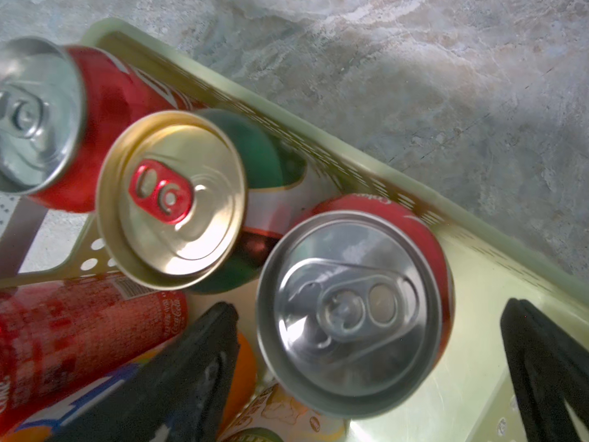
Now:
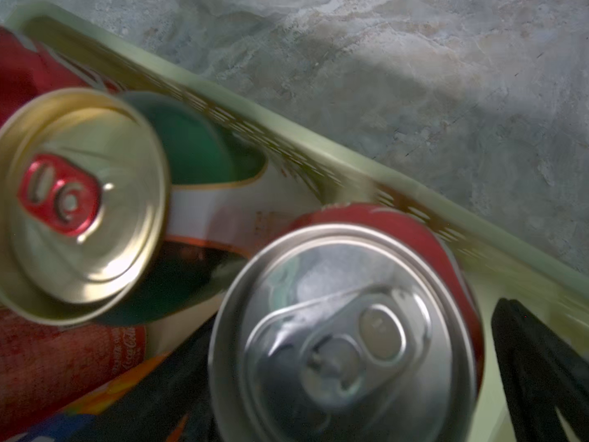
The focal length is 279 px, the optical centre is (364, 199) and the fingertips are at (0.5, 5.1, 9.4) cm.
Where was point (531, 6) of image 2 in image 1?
[545, 23]
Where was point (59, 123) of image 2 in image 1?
[157, 135]
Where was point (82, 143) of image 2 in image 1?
[178, 153]
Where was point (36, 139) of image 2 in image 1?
[139, 147]
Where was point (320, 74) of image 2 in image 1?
[345, 79]
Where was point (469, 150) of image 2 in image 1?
[479, 155]
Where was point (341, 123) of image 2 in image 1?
[363, 126]
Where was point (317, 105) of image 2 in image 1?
[342, 108]
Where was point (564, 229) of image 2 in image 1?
[561, 231]
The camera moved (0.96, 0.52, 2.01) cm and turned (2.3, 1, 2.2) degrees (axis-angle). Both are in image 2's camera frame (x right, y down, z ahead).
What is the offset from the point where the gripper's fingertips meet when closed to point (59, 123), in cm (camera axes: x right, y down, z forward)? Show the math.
Same point in image 1: (157, 135)
Lens distortion: small
Corrected for the turn = (157, 135) rotated by (-2.3, -1, -2.2) degrees = (149, 154)
Shift in x = 149 − 59 = 90 px
Pixels from centre = 149 − 364 = -215 px
Depth = (focal length × move right − pixels from centre × move ahead) ÷ shift = (279 × 0.96 − (-215) × 2.01) ÷ 90 = (267.84 − (-432.15)) ÷ 90 = 699.99 ÷ 90 = 7.8 cm
Right of the camera ≈ -8.6 cm
Down from the camera ≈ -2.0 cm
From the fingertips = (right, down, depth) − fingertips = (-8.6, -2.0, 7.8) − (0.5, 5.1, 9.4) = (-9.1, -7.1, -1.6) cm
Would the fingertips close on that exact spot? no
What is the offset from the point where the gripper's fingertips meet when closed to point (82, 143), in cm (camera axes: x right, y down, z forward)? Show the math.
Same point in image 1: (178, 153)
Lens distortion: small
Corrected for the turn = (178, 153) rotated by (-2.3, -1, -2.2) degrees = (170, 171)
Shift in x = 170 − 82 = 88 px
Pixels from centre = 170 − 364 = -194 px
Depth = (focal length × move right − pixels from centre × move ahead) ÷ shift = (279 × 0.96 − (-194) × 2.01) ÷ 88 = (267.84 − (-389.94)) ÷ 88 = 657.78 ÷ 88 = 7.5 cm
Right of the camera = (x − centre x) × depth ÷ focal length = (82 − 364) × 7.5 ÷ 279 = -7.6 cm
Down from the camera = (y − centre y) × depth ÷ focal length = (143 − 199) × 7.5 ÷ 279 = -1.5 cm
From the fingertips = (right, down, depth) − fingertips = (-7.6, -1.5, 7.5) − (0.5, 5.1, 9.4) = (-8.1, -6.6, -1.9) cm
Would the fingertips close on that exact spot? no
